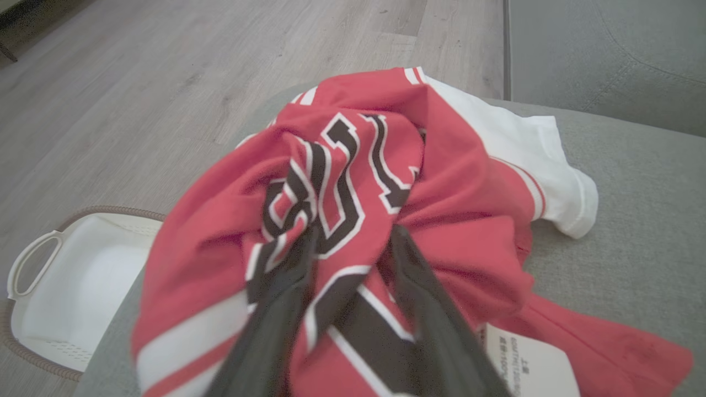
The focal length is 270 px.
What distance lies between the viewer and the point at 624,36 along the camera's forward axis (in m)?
0.338

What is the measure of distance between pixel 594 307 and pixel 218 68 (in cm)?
108.2

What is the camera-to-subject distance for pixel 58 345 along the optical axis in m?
0.372

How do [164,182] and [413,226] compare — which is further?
[164,182]

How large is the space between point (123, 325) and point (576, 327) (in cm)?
23.9

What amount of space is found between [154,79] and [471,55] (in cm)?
105.8

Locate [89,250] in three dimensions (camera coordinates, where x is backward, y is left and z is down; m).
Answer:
(-0.463, 0.473, 0.074)

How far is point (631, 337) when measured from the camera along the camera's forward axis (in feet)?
0.331

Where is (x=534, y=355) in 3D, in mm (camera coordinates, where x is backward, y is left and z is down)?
(-97, -67, 54)

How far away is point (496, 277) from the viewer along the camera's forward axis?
9.2 cm

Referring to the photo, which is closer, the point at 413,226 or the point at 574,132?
the point at 413,226

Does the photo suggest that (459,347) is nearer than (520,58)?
Yes

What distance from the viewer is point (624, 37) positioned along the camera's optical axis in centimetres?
33.7

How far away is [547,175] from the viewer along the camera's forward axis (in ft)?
0.471

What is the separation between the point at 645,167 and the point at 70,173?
1103 mm

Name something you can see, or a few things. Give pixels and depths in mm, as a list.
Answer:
- white basket [83,286]: 445 mm

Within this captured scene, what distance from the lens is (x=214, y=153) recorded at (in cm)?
70.8

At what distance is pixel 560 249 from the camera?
0.150 meters
